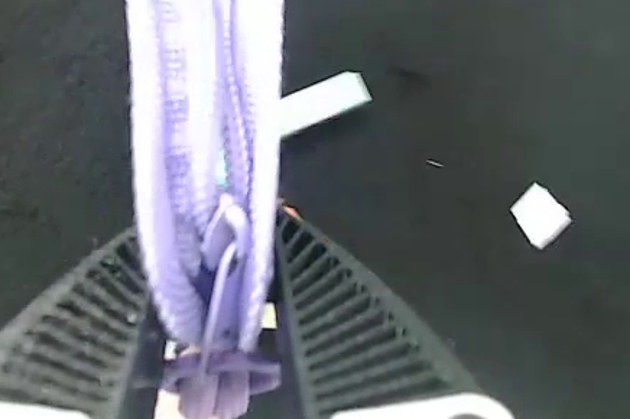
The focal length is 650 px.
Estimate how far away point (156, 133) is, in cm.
10.2
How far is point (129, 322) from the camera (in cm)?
9.7
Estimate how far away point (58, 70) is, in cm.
31.5
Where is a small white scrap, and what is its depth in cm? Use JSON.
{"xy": [541, 217], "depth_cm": 32.3}
